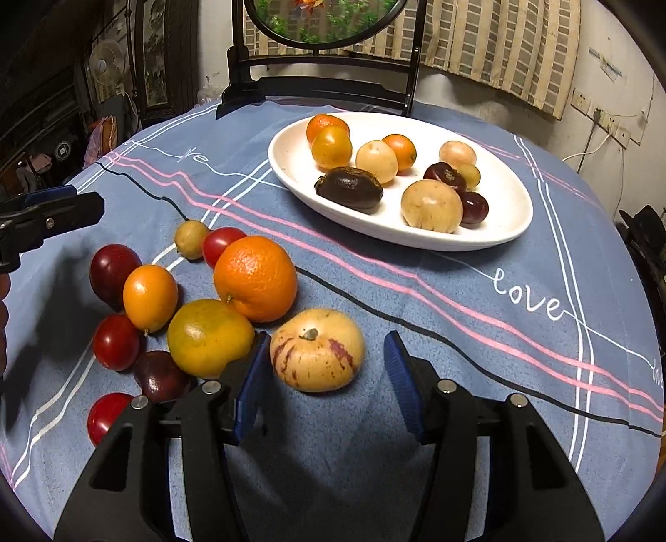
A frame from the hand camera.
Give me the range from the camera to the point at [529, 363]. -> About 11.2 cm
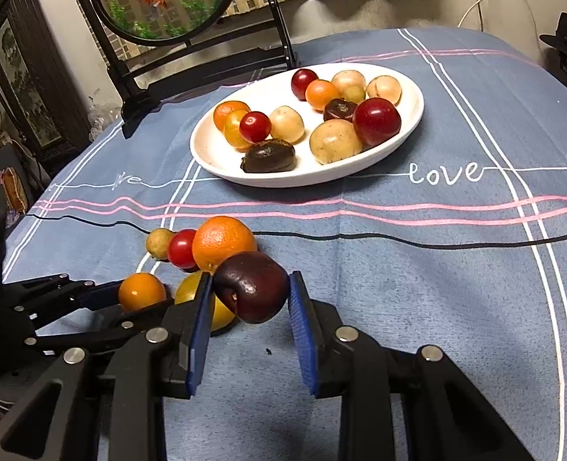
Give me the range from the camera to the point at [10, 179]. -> About 121.9 cm
